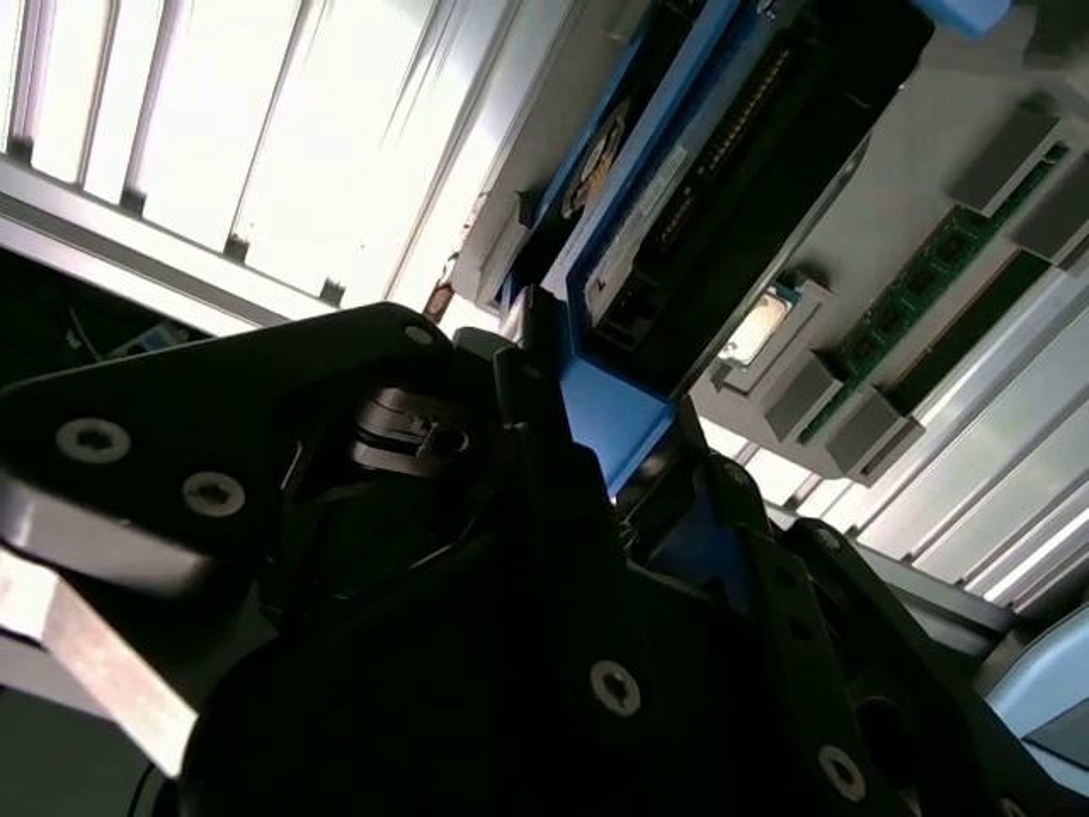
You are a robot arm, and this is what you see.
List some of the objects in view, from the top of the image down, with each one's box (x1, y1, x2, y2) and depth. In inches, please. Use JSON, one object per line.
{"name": "green RAM module", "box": [800, 143, 1069, 443], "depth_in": 9.6}
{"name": "green RAM module", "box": [885, 250, 1052, 414], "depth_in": 10.2}

